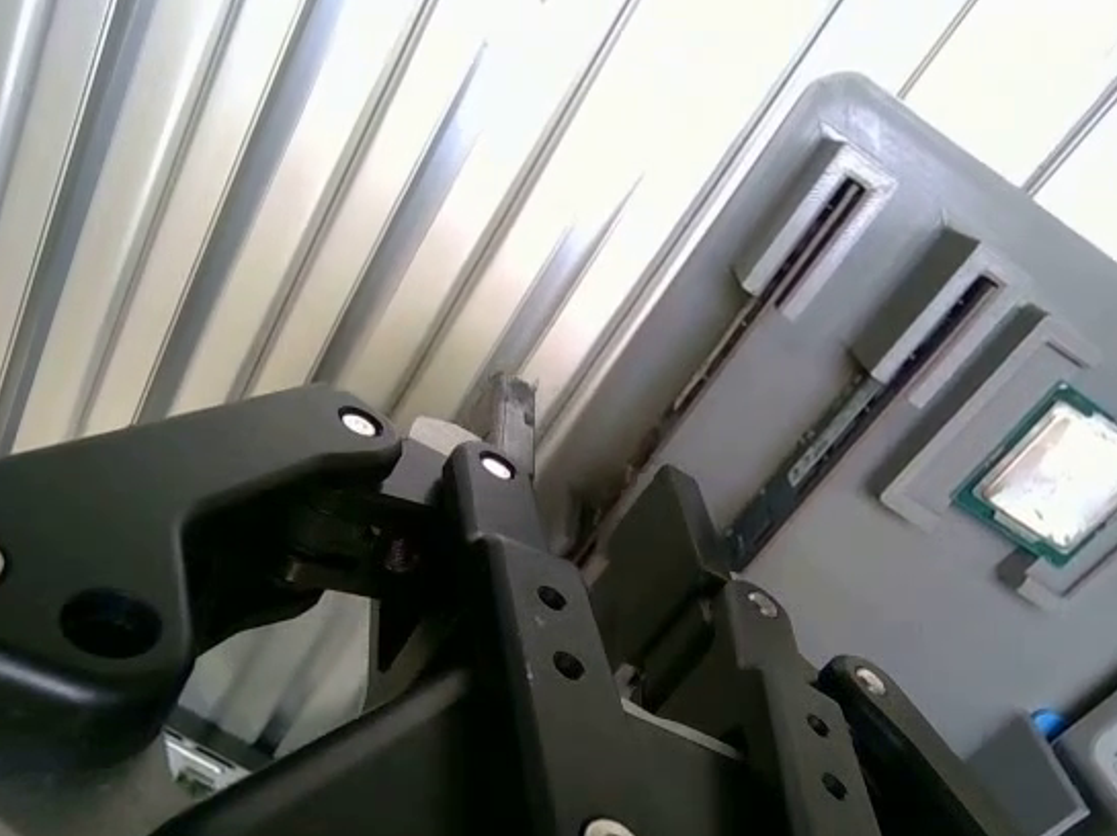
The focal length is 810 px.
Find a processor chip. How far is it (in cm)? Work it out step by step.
Pixel: (1062, 474)
Endpoints: (1010, 536), (1114, 423)
Span in the image = √((1114 − 1010)² + (536 − 423)²) = 154 px
Actual span ≈ 3.5 cm
Depth = focal length × actual span ÷ span in the image = 810 × 3.5 ÷ 154 = 18.4 cm
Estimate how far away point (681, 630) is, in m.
0.127
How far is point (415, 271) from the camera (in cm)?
20.9
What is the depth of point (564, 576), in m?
0.096
